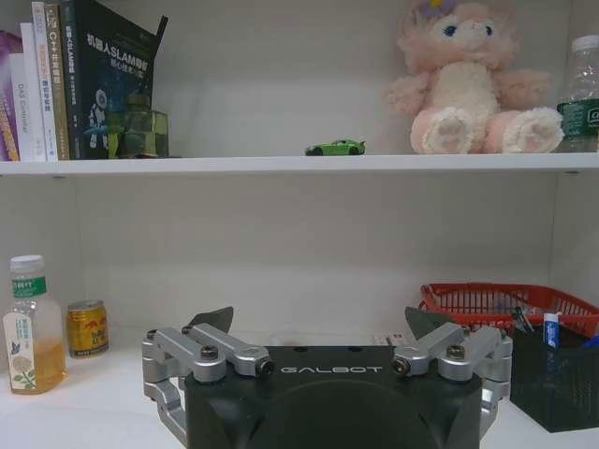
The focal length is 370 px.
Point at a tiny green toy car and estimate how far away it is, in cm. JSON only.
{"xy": [335, 147], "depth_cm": 49.6}
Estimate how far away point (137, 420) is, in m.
0.488
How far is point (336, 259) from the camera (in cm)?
73.8
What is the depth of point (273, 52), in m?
0.699
